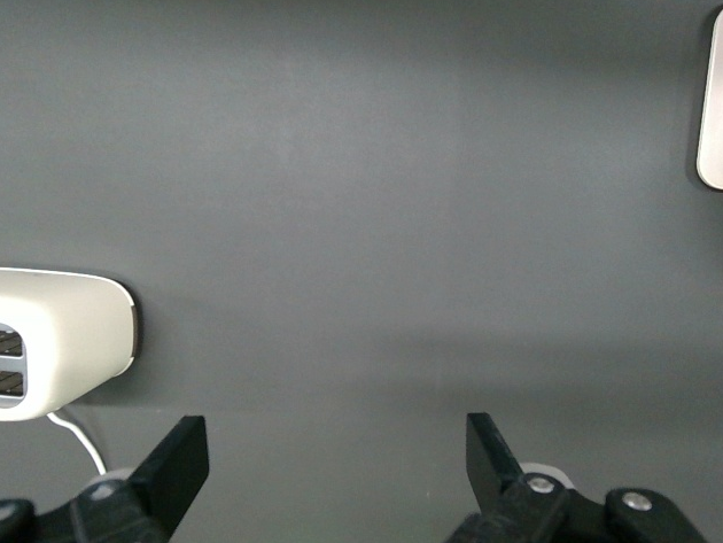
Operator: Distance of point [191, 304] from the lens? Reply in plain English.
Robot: In this image, the depth of point [191, 304] is roughly 584 mm.
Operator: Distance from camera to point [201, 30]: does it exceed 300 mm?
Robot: Yes.
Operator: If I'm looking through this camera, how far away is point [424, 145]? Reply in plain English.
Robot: Point [424, 145] has a depth from the camera of 547 mm.
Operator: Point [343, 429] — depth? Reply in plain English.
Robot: The distance from the camera to point [343, 429] is 597 mm.
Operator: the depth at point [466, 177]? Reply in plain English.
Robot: Point [466, 177] lies at roughly 550 mm from the camera.
